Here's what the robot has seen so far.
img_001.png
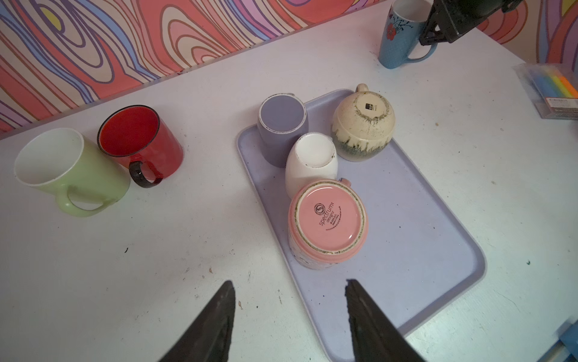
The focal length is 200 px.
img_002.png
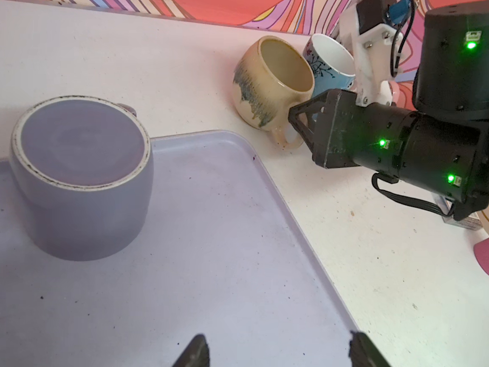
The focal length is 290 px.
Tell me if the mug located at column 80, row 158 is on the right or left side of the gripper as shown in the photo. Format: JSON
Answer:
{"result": "left"}
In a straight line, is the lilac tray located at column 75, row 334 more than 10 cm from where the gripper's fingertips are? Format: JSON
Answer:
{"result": true}
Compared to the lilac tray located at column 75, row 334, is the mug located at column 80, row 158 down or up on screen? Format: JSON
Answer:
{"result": "up"}
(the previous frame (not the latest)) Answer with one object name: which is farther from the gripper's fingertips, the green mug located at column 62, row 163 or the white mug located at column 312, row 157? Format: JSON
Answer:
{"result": "green mug"}
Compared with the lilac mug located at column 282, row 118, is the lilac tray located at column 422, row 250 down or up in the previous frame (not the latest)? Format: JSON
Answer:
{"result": "down"}
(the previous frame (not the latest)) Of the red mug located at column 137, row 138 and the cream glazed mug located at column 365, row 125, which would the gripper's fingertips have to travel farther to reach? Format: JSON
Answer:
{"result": "red mug"}
